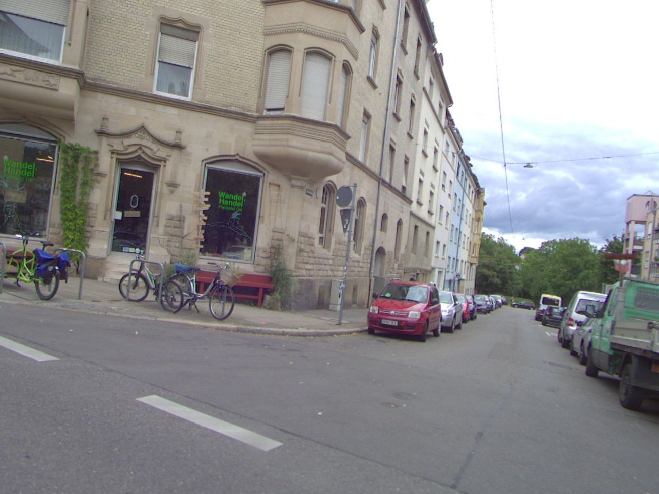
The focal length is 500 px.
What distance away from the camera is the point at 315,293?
1676 cm

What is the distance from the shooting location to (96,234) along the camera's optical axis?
1318 cm

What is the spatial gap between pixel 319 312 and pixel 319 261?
1.79 metres

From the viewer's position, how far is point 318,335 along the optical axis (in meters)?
11.3

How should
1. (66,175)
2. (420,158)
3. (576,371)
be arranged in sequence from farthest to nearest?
(420,158)
(66,175)
(576,371)

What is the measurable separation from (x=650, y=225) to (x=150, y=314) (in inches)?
2050

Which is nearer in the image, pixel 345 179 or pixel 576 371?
pixel 576 371

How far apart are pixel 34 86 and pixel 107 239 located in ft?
13.4

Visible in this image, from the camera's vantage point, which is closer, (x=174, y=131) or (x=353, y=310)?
(x=174, y=131)

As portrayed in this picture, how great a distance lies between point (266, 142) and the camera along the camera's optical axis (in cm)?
1458

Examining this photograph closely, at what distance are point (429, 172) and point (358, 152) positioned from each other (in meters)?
16.5

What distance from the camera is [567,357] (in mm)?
15363

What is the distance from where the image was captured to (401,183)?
90.7 ft

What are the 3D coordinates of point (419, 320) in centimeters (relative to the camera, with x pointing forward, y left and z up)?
(1270, -224, -176)

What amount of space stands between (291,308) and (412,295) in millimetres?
3757

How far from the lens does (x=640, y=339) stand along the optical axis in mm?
7886

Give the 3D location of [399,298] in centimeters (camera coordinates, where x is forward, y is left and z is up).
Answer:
(1344, -185, -134)

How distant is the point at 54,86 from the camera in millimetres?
11924

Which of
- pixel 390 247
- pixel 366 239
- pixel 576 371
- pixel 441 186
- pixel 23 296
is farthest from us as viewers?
pixel 441 186

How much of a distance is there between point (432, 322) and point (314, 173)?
5560 millimetres

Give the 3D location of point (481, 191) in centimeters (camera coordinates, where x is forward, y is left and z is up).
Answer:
(7357, -2192, 778)

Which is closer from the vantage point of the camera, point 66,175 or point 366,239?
point 66,175

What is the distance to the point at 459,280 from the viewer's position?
60.8 meters
